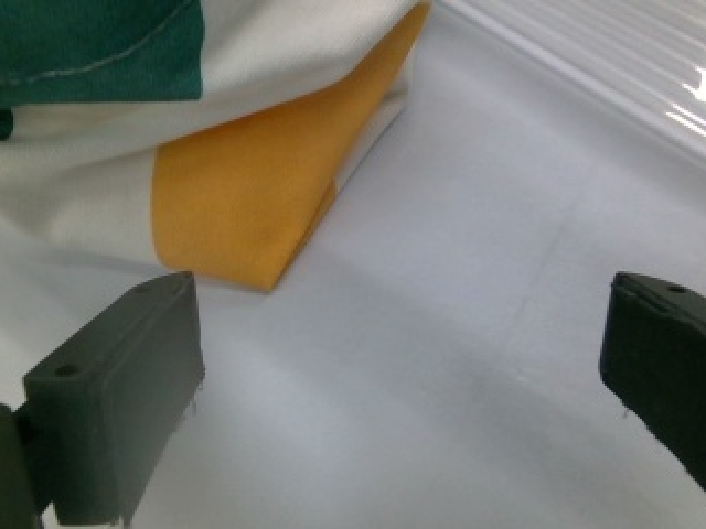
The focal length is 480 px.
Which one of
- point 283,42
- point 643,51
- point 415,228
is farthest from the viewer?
point 643,51

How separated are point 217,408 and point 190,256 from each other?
48 mm

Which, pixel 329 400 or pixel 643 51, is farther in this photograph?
pixel 643 51

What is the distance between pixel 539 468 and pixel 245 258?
10.7cm

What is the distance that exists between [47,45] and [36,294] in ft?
0.327

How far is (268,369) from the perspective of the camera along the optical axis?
151mm

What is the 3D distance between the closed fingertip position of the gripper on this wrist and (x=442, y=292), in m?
0.048

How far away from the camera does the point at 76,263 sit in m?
0.169

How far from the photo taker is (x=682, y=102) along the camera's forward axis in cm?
17.9

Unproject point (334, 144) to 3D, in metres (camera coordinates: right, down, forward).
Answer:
(-0.006, -0.038, 0.150)

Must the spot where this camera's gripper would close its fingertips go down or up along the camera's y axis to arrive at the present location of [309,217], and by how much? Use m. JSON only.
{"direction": "up", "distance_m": 0.022}

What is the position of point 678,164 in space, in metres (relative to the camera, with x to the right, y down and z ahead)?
(0.116, -0.036, 0.168)

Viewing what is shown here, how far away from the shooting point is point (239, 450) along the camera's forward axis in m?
0.142

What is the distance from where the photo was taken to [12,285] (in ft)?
0.550

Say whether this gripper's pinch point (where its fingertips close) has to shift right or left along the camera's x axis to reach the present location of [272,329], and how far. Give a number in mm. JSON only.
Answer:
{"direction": "left", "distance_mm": 36}

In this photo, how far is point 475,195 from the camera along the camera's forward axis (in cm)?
16.9

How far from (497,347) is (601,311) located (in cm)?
3.5

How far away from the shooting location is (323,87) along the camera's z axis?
13.3 centimetres

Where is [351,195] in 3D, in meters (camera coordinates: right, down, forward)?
(0.000, -0.025, 0.172)

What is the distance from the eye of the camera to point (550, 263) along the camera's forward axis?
0.158 m

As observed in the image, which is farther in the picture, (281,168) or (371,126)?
(371,126)

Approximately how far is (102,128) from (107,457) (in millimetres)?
88

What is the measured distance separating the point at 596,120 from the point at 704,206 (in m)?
0.048

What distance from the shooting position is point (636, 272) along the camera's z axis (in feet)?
0.506

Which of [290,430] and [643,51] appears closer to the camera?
[290,430]

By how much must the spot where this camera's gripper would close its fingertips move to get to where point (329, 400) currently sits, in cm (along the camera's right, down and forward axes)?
(-1.7, 3.5, 3.3)

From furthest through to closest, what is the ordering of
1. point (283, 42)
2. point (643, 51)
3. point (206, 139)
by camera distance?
point (643, 51), point (206, 139), point (283, 42)
